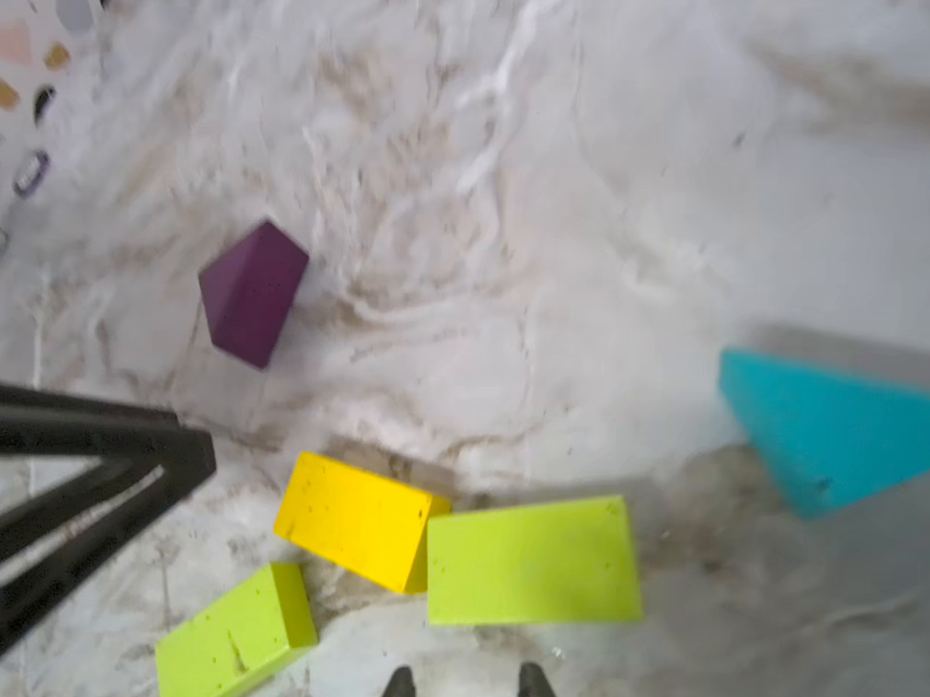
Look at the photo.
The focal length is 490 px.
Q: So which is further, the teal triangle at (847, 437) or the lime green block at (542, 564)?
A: The lime green block is further away.
